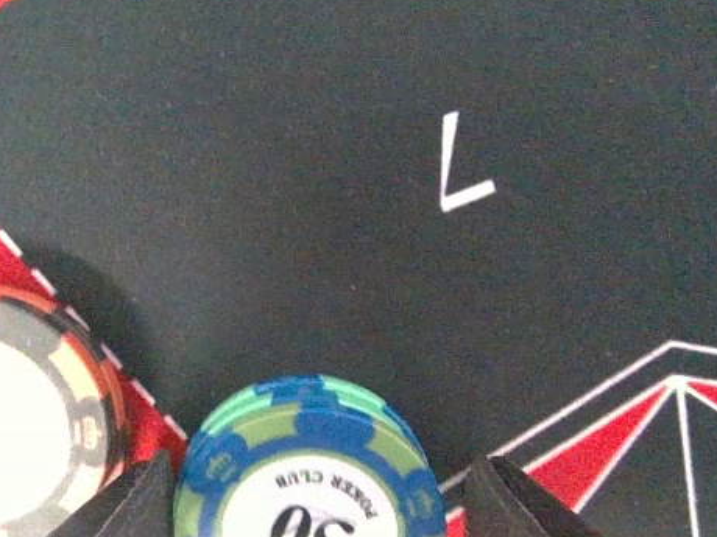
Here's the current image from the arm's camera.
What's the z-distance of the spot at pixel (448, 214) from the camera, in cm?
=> 9.1
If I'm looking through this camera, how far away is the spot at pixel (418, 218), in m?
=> 0.091
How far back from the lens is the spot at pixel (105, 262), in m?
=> 0.088
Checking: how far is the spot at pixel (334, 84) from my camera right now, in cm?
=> 8.7
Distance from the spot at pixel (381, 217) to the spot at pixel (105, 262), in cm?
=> 4.2
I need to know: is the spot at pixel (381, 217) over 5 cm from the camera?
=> Yes
